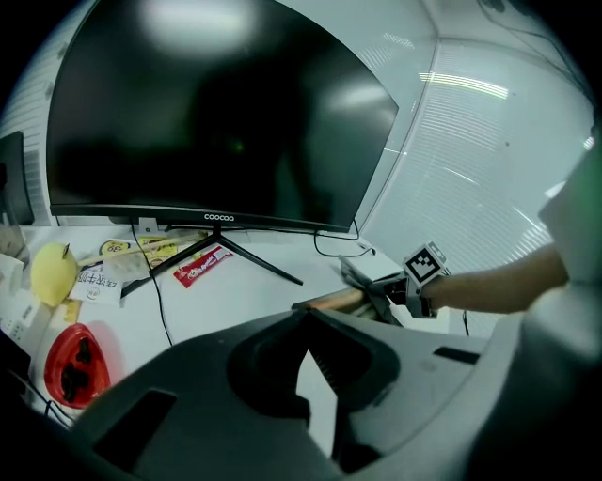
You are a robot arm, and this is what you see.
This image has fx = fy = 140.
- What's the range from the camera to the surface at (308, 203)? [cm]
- 26.6 cm, roughly.
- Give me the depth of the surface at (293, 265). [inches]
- 13.7 in from the camera.
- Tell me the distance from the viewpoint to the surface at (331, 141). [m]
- It's about 0.217 m away.
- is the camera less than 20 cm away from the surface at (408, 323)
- no
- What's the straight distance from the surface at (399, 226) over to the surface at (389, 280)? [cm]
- approx 50.3 cm
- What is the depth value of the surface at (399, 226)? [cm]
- It's about 66.6 cm away.
